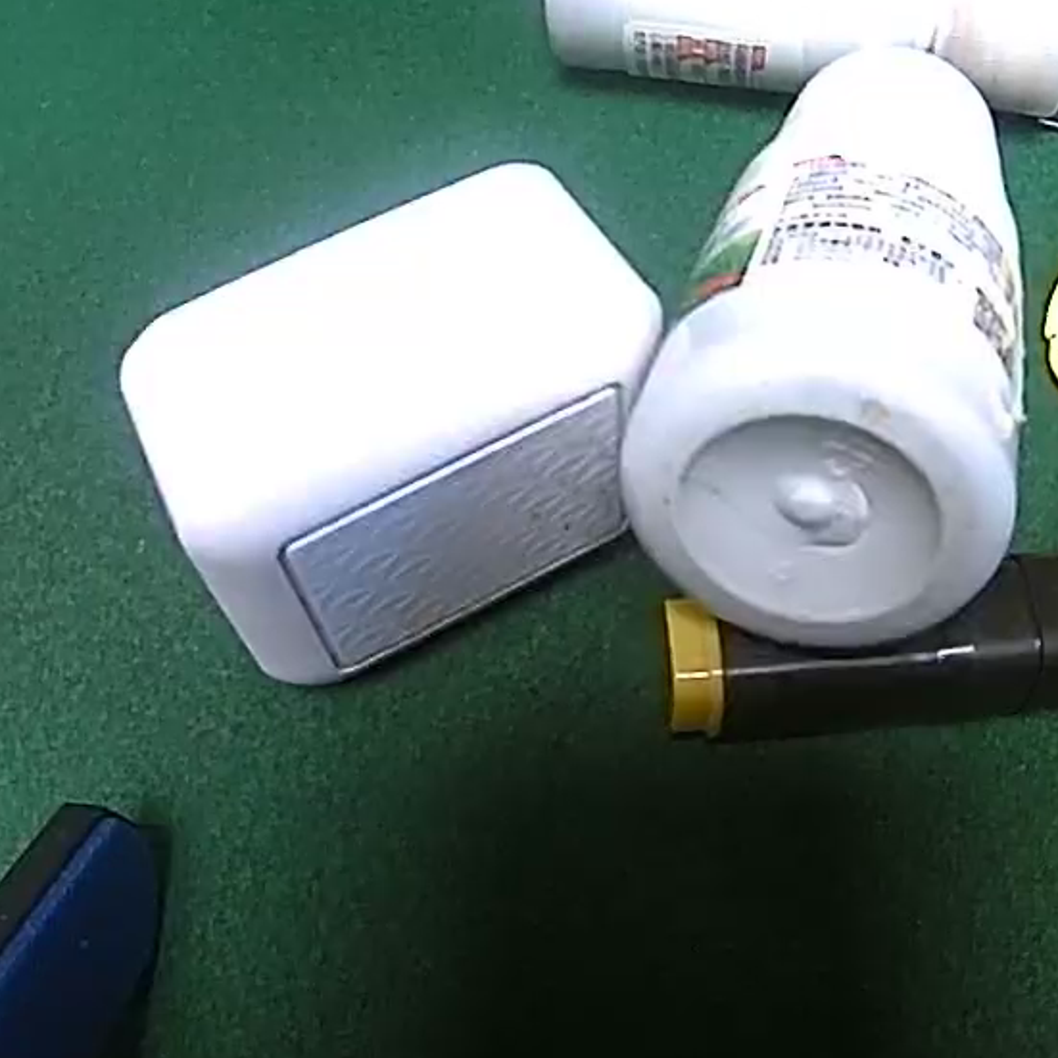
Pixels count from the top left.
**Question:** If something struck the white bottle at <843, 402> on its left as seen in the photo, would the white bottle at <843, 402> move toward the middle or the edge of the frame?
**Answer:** the edge

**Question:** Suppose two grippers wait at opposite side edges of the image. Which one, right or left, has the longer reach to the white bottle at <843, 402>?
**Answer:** left

